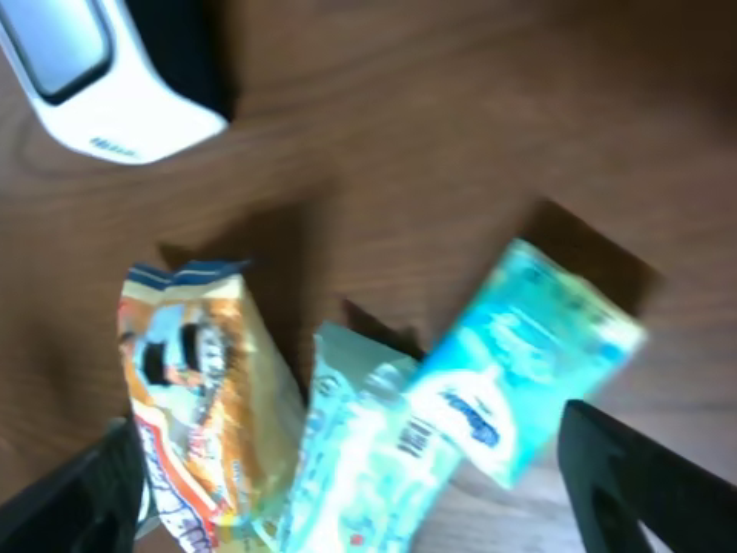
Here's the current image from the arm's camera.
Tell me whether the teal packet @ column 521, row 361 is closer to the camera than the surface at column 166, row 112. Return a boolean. true
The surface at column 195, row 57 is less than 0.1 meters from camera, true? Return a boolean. false
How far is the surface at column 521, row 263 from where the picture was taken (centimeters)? 17.9
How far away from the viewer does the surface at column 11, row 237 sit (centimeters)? 39.7
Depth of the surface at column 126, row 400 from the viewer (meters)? 0.338
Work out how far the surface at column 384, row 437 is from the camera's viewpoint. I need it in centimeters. 20.8
